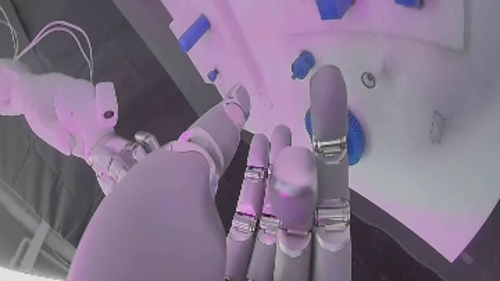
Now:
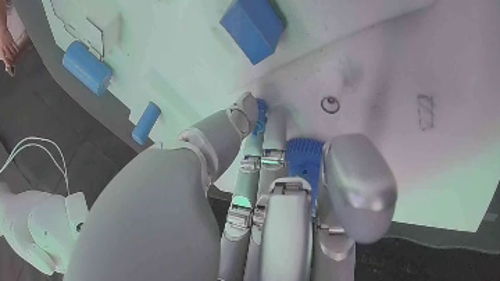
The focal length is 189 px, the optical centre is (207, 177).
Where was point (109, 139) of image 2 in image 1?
[133, 43]
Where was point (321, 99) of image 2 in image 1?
[363, 72]
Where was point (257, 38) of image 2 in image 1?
[332, 2]
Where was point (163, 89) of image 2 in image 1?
[220, 6]
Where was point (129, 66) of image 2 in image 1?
out of view
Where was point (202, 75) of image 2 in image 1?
[265, 8]
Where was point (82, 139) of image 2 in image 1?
[106, 37]
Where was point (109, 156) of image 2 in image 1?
[130, 59]
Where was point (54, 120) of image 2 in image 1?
[81, 11]
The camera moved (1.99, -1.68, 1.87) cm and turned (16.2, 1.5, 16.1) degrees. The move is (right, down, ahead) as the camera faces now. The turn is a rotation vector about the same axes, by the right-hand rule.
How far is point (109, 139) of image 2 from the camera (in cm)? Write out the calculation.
Match in image 1: (133, 43)
Lens distortion: too large to triangulate
Depth ≈ 116.8 cm
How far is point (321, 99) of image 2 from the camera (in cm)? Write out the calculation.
Match in image 1: (363, 72)
Lens distortion: too large to triangulate
Depth ≈ 8.4 cm
